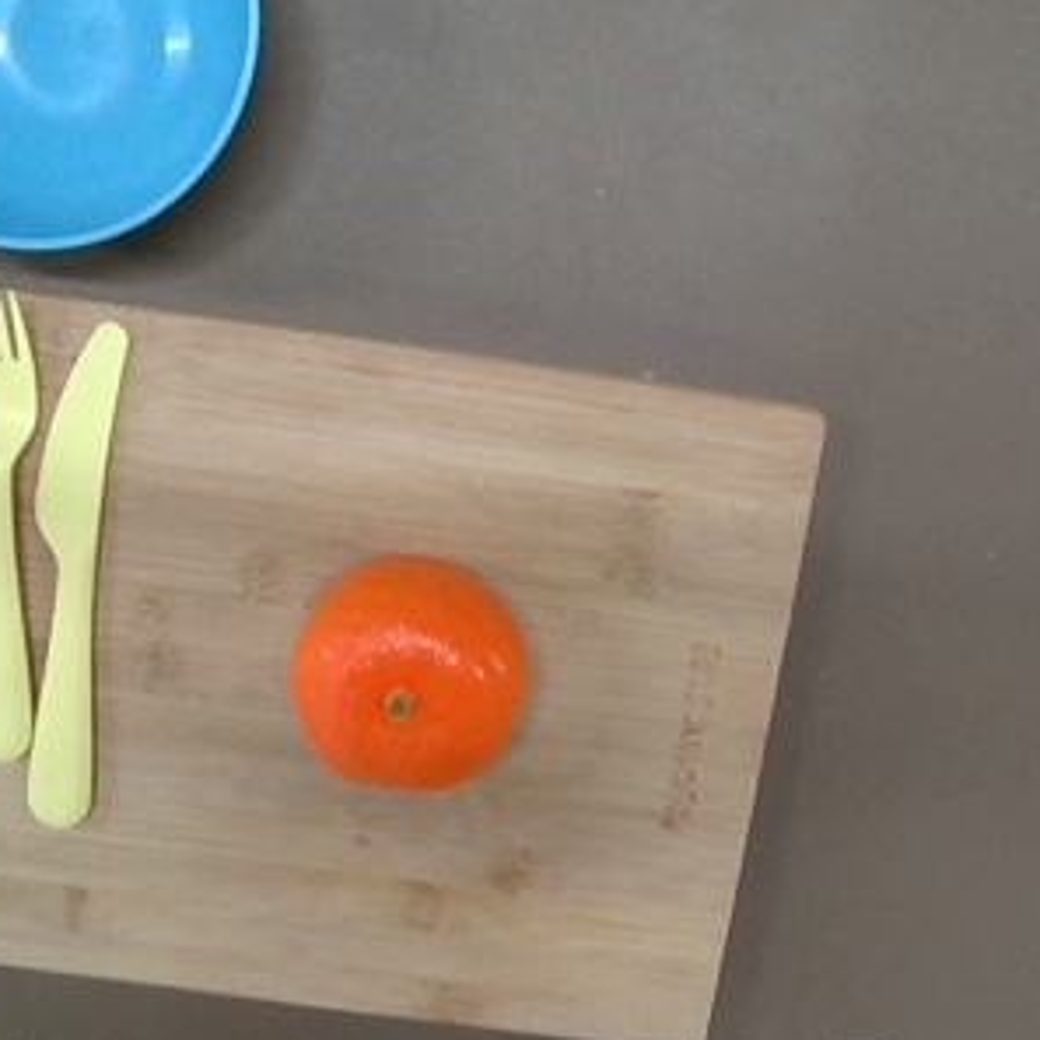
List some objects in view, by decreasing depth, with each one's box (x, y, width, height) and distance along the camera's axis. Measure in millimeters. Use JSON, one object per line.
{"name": "yellow knife", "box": [28, 322, 102, 508], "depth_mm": 445}
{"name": "orange tangerine", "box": [291, 553, 241, 235], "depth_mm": 405}

